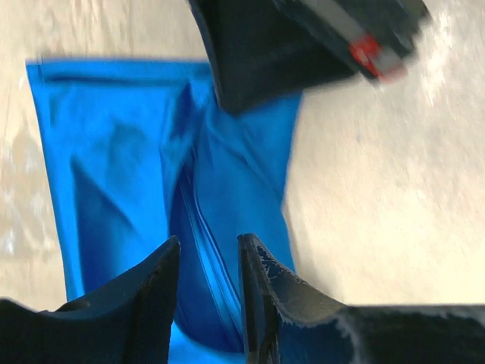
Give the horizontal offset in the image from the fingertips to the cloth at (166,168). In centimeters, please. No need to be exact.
Left by 3 cm
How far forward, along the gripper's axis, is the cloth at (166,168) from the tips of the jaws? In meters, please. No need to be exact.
0.06 m
